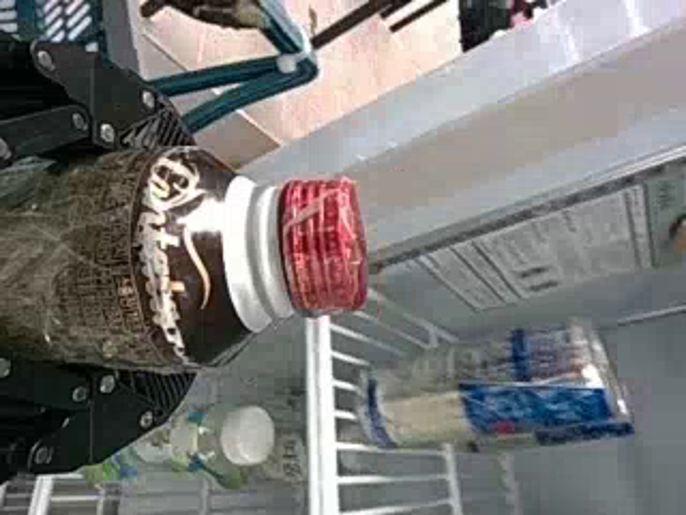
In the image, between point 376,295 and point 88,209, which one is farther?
point 376,295

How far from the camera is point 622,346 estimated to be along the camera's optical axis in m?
0.48

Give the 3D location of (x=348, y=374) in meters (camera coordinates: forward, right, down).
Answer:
(0.287, 0.003, 0.072)

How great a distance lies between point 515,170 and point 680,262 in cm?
20.1

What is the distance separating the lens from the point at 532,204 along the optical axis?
26.1 centimetres

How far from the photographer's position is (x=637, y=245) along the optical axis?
31.6 cm

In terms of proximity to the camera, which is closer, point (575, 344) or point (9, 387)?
point (9, 387)

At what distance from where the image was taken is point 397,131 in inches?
8.86

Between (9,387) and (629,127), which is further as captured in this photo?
(629,127)

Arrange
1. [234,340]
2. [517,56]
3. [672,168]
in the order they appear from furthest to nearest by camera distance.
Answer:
[672,168] > [517,56] > [234,340]

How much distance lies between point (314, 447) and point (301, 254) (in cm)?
15.2

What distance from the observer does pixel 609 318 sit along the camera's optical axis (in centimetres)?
45.1

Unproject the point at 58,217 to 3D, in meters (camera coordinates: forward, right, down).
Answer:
(0.124, -0.075, -0.010)

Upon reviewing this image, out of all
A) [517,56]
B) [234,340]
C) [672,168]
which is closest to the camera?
[234,340]

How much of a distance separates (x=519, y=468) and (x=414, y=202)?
0.38 metres

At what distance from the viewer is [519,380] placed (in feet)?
0.74

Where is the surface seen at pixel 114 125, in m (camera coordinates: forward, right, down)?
(0.136, -0.066, -0.038)

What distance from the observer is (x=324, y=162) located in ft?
0.81

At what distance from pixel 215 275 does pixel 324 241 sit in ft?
0.10

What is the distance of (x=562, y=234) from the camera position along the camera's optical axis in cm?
29.7

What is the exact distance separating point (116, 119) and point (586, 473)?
51.6 cm

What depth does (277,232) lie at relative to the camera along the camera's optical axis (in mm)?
126
